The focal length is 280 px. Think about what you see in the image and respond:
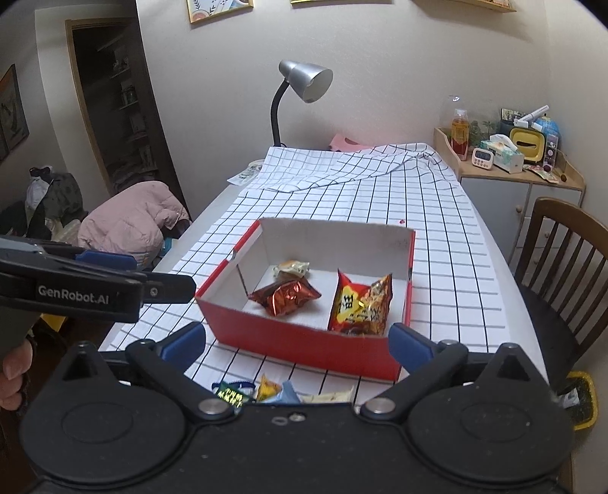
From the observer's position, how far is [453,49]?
0.75 metres

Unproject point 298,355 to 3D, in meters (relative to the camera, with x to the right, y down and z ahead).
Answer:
(-0.001, 0.129, 0.363)

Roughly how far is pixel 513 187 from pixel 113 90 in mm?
3840

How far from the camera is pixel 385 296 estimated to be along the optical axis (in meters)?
0.39

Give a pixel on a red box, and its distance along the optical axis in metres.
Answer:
(304, 342), 0.330 metres

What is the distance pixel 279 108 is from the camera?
1078mm

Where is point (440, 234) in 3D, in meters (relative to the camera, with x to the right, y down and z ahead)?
(0.317, -0.053, 0.576)

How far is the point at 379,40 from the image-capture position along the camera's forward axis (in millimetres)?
814

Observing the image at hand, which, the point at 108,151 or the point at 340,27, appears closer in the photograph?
the point at 340,27

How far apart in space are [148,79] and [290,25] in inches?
82.94

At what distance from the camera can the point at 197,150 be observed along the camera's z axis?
4.120ft

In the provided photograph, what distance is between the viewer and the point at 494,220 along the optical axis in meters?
0.82

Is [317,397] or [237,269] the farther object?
[237,269]

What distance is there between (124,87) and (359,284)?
351.0 centimetres

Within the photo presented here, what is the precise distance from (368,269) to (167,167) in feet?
9.40

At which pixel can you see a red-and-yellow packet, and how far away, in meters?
[361, 304], 0.376 meters

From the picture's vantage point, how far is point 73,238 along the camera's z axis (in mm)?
1476

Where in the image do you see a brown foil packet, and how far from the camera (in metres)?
[287,296], 0.438 metres

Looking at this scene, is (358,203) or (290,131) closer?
(358,203)

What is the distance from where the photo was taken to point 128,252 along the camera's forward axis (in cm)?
96.9

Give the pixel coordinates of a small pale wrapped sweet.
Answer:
[290, 268]
